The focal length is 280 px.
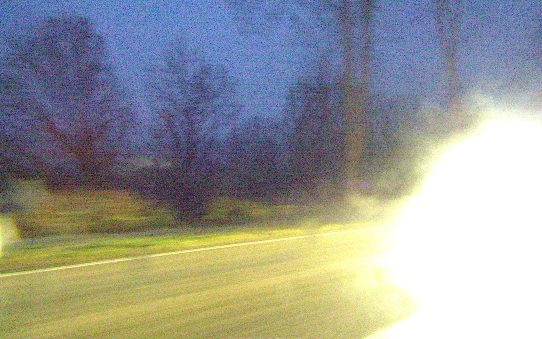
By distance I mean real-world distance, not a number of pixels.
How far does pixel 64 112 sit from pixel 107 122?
15.2 feet

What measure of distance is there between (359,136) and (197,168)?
28.1 metres

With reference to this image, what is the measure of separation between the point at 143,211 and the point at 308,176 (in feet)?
122

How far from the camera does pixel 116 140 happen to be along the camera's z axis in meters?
36.5

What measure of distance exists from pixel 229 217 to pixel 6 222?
640 centimetres

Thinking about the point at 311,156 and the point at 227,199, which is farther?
the point at 311,156

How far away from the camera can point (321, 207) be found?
512 inches

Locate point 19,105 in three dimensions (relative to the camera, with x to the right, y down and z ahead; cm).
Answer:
(-2797, -697, 3060)

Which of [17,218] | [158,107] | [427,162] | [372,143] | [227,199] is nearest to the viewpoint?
[17,218]

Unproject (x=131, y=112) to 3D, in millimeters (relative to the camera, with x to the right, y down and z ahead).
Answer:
(-20034, -7942, 39203)

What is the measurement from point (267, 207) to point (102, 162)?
99.4 ft

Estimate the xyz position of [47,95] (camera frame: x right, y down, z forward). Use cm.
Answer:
(-2816, -909, 3466)

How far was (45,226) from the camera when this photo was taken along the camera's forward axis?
26.8ft

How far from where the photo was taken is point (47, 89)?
28027 millimetres

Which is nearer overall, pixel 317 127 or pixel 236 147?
pixel 317 127

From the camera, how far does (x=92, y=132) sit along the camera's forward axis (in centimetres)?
3010

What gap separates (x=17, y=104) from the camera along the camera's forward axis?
90.6 feet

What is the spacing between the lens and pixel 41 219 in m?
7.98

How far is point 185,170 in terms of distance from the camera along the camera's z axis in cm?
3698

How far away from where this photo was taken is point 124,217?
8.88m

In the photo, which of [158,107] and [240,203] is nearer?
[240,203]

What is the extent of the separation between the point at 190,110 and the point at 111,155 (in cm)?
1143

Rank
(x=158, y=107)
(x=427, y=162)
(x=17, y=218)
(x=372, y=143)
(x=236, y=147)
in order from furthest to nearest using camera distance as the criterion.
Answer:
1. (x=236, y=147)
2. (x=158, y=107)
3. (x=427, y=162)
4. (x=372, y=143)
5. (x=17, y=218)
